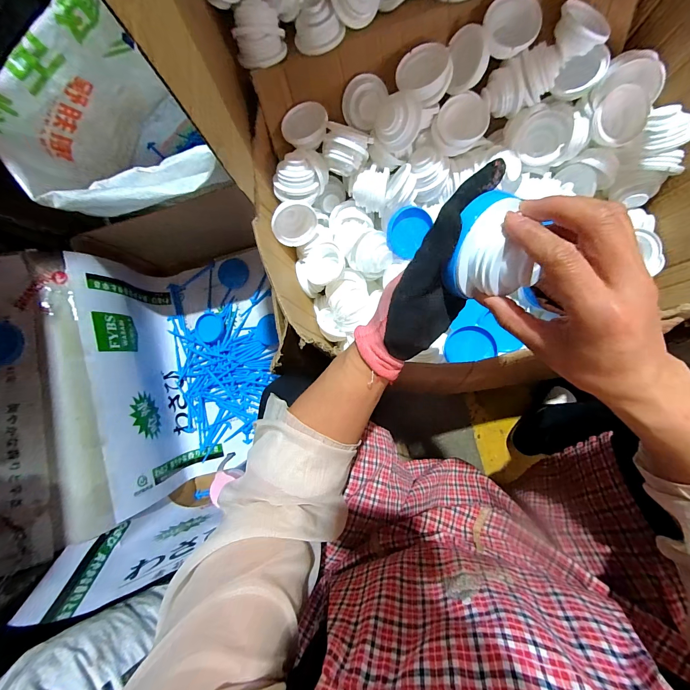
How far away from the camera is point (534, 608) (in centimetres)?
22.3

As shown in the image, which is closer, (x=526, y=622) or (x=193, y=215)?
(x=526, y=622)

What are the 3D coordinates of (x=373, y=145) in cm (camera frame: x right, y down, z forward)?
(4.6, -31.8, 48.5)

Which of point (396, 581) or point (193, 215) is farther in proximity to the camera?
point (193, 215)

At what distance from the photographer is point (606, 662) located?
18.9 cm

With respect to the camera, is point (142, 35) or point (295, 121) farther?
point (295, 121)

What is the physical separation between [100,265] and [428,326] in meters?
0.775

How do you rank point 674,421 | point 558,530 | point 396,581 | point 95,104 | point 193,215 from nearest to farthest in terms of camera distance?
point 674,421 < point 396,581 < point 558,530 < point 95,104 < point 193,215

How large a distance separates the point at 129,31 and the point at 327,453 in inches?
15.12

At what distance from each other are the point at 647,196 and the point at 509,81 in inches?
10.87

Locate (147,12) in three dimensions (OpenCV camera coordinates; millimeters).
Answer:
(-167, -281, 257)

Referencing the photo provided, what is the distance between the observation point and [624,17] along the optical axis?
1.403 ft

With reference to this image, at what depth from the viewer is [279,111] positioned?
482 millimetres

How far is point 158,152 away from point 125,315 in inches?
18.18

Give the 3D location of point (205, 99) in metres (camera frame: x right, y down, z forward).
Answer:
(-0.156, -0.274, 0.339)

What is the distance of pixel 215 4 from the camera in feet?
1.352

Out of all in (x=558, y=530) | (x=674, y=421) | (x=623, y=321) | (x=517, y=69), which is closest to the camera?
(x=623, y=321)

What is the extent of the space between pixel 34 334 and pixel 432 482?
74.9cm

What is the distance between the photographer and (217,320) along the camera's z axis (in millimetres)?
808

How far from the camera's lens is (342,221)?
520mm

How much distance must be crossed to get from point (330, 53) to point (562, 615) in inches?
27.32

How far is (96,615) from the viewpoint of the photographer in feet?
1.399

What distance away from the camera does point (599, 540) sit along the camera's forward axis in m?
0.341
